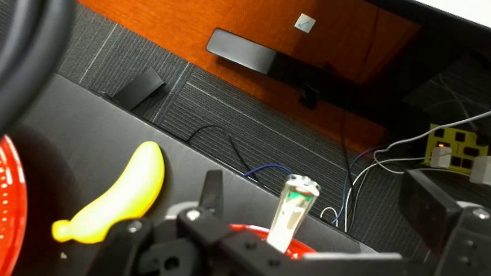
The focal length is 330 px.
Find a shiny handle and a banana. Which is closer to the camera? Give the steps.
Shiny handle: pixel (292, 213), depth: about 15.8 cm
Banana: pixel (125, 198), depth: about 23.2 cm
Compare the depths: 15.8 < 23.2
Closer to the camera: shiny handle
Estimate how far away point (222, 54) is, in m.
1.024
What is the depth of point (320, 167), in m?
1.014
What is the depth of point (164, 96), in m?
1.091
